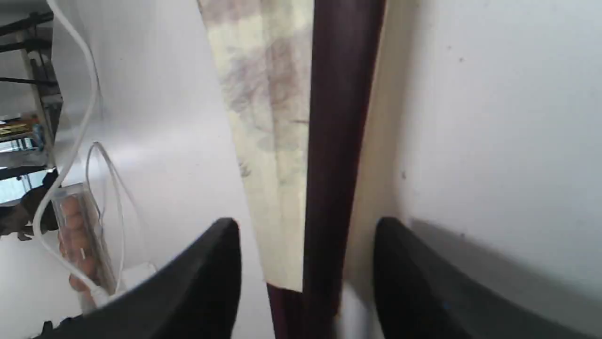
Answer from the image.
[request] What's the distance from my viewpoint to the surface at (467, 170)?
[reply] 10.0 cm
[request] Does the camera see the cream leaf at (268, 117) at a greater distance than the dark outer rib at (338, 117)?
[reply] yes
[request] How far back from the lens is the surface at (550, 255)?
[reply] 8.8 cm
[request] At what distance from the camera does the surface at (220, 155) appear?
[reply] 23.1 cm
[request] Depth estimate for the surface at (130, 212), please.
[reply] 52.5 cm
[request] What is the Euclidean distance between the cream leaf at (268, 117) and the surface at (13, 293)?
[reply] 376.6 cm
